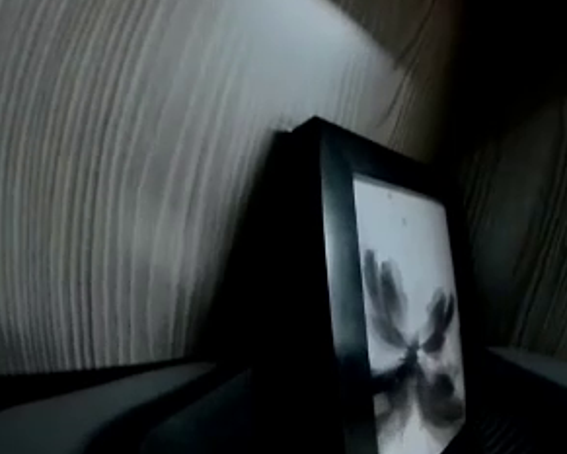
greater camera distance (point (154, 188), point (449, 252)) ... point (449, 252)
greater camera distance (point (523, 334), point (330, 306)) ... point (523, 334)
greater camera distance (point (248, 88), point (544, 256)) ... point (544, 256)
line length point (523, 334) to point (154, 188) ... 17.8cm
